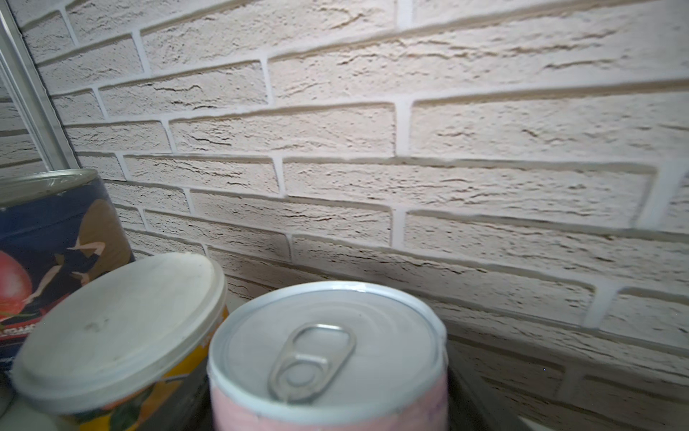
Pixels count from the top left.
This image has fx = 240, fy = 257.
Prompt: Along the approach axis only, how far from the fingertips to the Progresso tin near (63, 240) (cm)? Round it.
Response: 5cm.

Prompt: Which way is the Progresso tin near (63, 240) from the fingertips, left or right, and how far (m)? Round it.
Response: Roughly 0.14m left for the Progresso tin near (63, 240).

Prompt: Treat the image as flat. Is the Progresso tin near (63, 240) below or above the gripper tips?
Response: In the image, the Progresso tin near (63, 240) is above the gripper tips.

